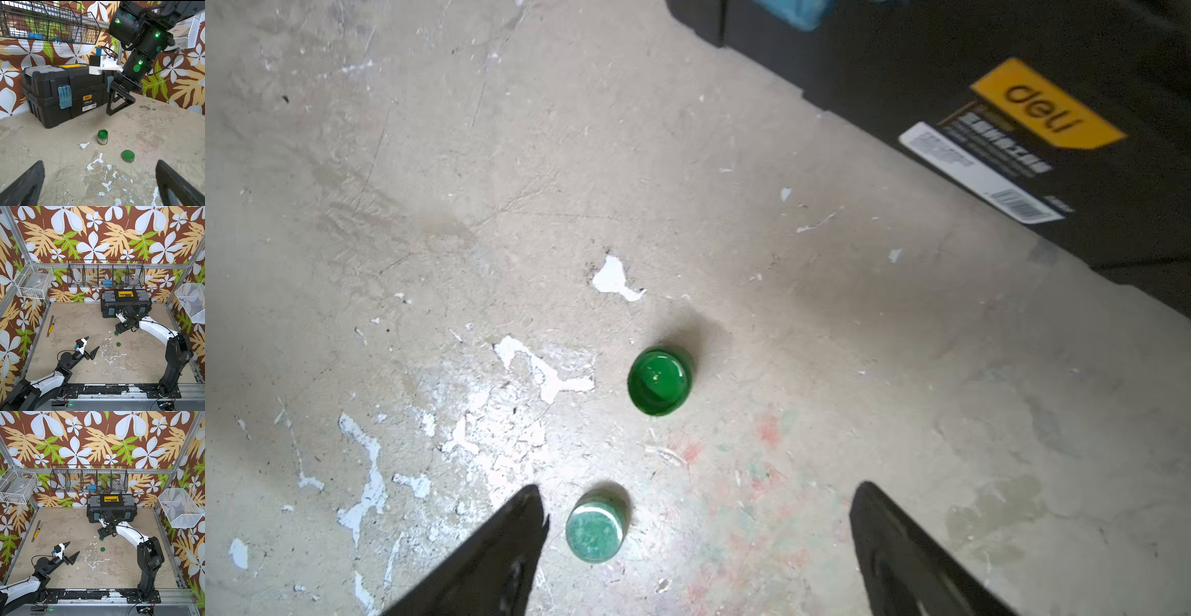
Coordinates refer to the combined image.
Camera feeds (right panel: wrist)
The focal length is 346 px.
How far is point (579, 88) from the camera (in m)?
0.20
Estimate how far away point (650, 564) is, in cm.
20.3
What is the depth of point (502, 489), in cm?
20.5
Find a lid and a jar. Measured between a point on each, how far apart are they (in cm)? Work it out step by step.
Lid: at (594, 532), depth ≈ 19.2 cm
Jar: at (661, 382), depth ≈ 17.5 cm
Offset in the image plane ≈ 9.0 cm
Depth offset = 19.2 - 17.5 = 1.7 cm
Total distance = sqrt(offset in the image plane^2 + depth offset^2) = sqrt(9.0^2 + 1.7^2) = 9.2 cm
